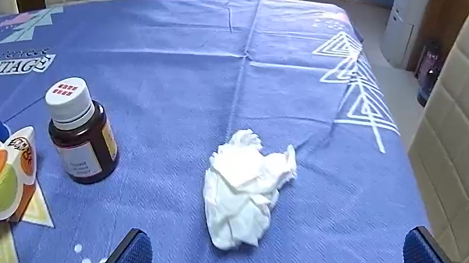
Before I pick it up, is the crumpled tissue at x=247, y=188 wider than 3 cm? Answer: yes
